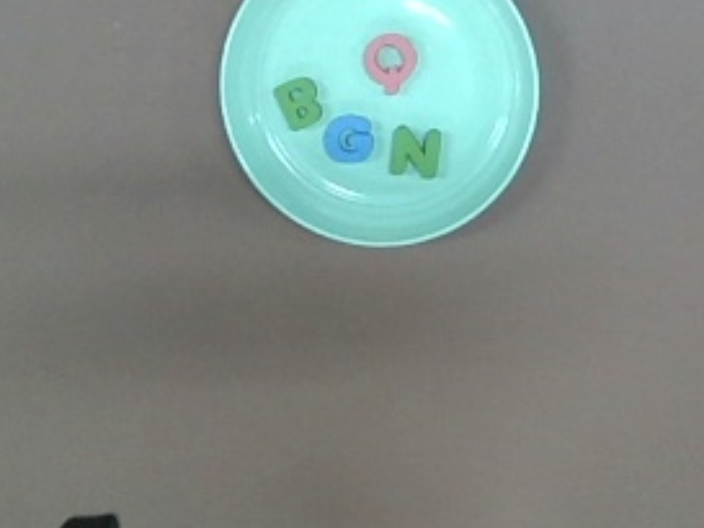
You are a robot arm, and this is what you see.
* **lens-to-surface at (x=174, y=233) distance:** 68.4 cm.
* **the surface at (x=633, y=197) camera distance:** 63.3 cm.
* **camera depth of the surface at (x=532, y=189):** 64.2 cm.
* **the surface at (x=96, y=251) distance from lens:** 69.5 cm.
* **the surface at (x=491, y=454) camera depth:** 69.4 cm.
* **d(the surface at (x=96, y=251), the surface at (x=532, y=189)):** 29.3 cm.
